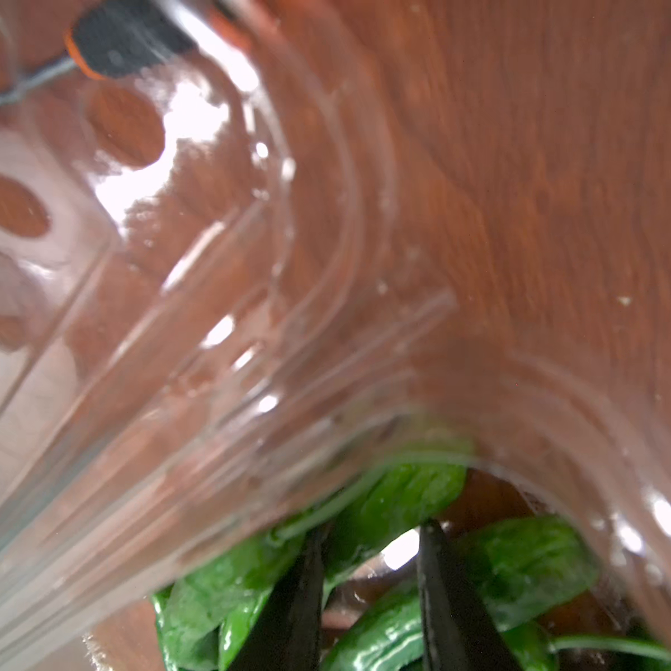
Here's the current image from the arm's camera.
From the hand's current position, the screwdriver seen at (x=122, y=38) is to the left.
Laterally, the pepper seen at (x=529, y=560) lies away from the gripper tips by 3.4 cm to the right.
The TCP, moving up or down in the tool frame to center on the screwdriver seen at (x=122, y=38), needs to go 10.6 cm up.
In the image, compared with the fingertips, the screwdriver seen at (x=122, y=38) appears higher.
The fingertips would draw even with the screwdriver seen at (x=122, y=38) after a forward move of 4.5 cm.
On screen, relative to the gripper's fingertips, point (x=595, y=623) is lower.
